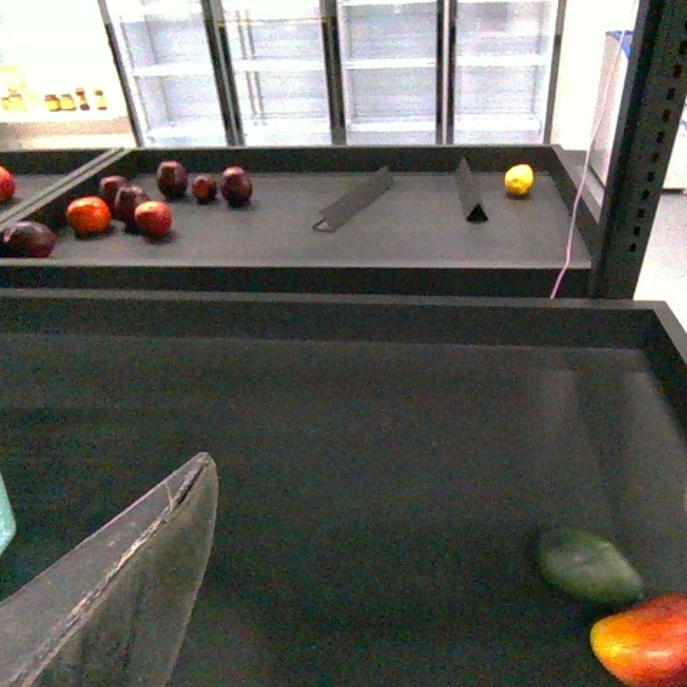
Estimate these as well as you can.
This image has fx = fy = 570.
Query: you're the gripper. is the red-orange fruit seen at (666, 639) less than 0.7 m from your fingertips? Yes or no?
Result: Yes.
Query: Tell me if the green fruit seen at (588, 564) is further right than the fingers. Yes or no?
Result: Yes.
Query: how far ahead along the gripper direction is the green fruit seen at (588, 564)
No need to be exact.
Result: 0.25 m.
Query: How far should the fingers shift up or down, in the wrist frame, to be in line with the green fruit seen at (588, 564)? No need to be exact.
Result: 0.33 m down.
